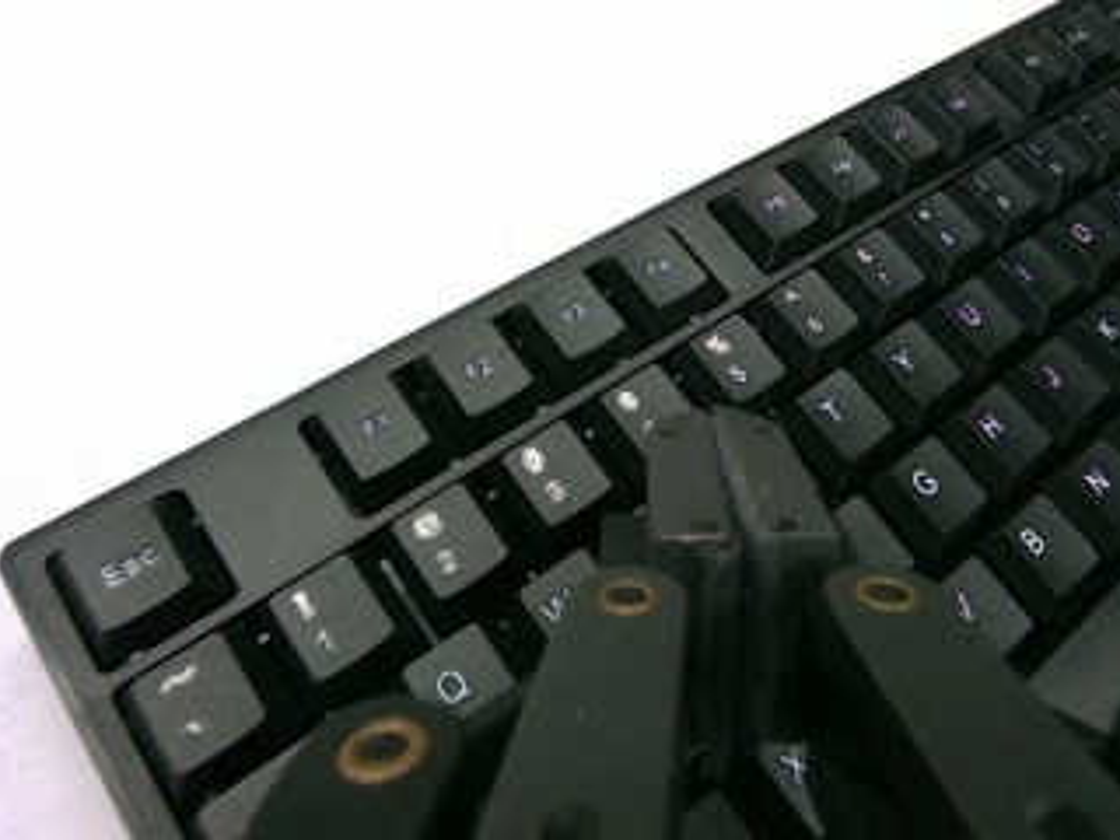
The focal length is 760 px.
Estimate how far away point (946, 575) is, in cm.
12.6
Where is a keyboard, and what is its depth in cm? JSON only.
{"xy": [1027, 281], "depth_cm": 15.2}
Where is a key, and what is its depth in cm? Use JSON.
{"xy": [138, 572], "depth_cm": 10.4}
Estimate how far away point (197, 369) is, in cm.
14.1
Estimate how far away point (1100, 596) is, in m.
0.129
